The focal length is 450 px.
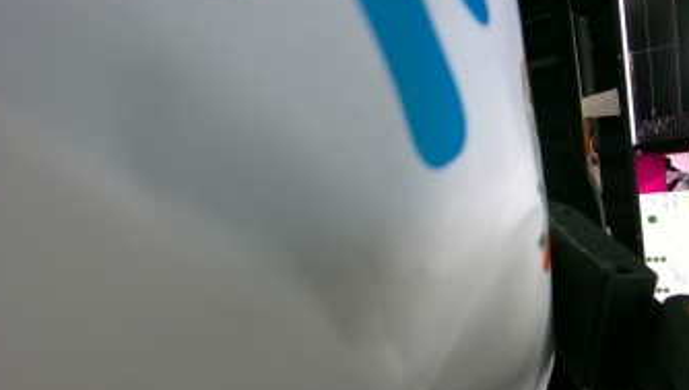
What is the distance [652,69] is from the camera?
5.040 ft

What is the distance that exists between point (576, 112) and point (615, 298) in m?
1.672

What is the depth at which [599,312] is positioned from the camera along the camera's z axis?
77 mm

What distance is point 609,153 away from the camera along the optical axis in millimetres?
1688

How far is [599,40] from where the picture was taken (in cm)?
166.5

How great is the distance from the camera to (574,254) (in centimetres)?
8.5

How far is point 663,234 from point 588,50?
0.749 m

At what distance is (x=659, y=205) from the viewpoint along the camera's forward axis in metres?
1.593

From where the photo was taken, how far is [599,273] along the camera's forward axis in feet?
0.254

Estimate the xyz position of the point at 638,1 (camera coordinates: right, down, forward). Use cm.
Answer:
(104.3, -68.9, 151.8)

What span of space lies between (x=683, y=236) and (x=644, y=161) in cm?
31.1

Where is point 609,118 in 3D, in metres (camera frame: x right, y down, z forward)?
(1.026, -0.296, 1.663)

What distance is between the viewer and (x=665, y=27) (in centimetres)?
149.9

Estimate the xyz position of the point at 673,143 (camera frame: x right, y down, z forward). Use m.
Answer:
(1.208, -0.190, 1.555)

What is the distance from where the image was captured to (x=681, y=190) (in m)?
1.561

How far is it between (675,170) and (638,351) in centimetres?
189.0
